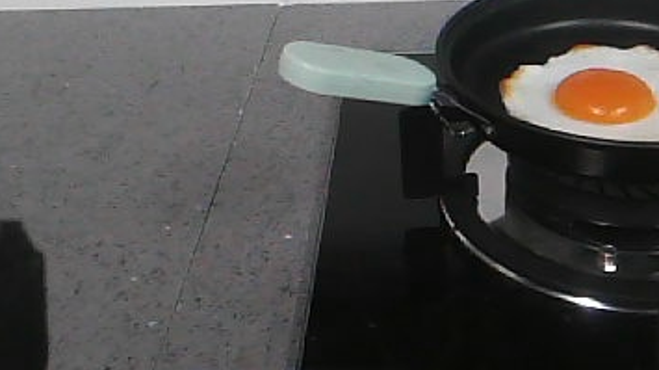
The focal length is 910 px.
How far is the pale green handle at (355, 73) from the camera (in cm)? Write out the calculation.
Actual size ≈ 6.3 cm
Edge pixels: (279, 62), (435, 85)
Apparent size = √((435 − 279)² + (85 − 62)²) = 158 px
Distance = focal length × actual size / apparent size = 910 × 6.3 / 158 = 36.3 cm
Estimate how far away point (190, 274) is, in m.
0.42
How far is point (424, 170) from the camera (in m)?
0.43
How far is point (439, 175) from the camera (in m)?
0.43
